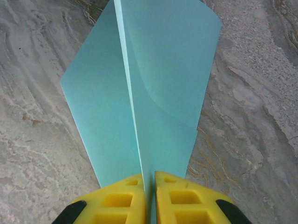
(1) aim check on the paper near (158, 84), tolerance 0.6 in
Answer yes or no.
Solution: no
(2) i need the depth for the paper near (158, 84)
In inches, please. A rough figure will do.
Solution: 5
